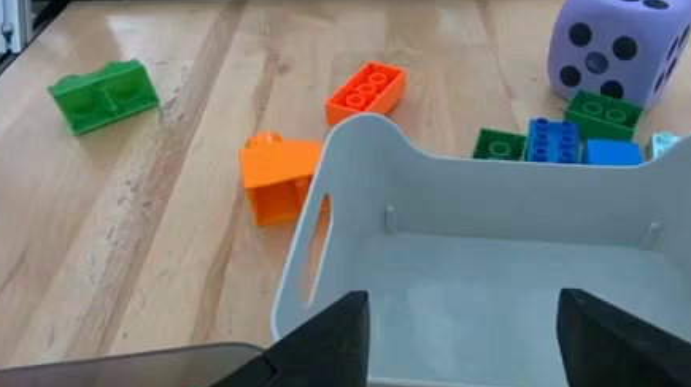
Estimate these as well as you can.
Prompt: Is the green brick seen at [104, 94] wider than a width of 1.9 cm? Yes or no?
Response: Yes

Prompt: Toward the green brick seen at [104, 94]: must the purple die shift left or right in the frame?
Response: Left

Prompt: which way does the purple die move in the image to get to the green brick seen at [104, 94], up or down?
Response: Down

